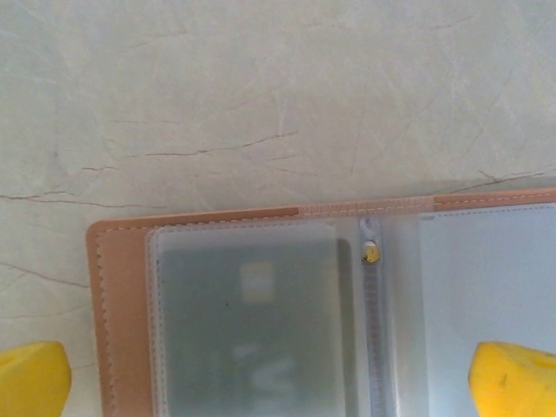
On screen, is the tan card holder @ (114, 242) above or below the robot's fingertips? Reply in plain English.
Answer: In the photo, the tan card holder @ (114, 242) is above the robot's fingertips.
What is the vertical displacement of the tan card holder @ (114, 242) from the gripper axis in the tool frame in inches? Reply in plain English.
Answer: In the end effector frame, the vertical misalignment between the approach axis and the tan card holder is 0.6 inches up.
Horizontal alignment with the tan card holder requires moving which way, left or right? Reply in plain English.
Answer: Relative to the gripper, the tan card holder is on the left.
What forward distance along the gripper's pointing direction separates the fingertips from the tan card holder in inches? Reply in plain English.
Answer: The forward offset of the tan card holder from the gripper's fingertips along the gripper's axis is 1.1 inches.
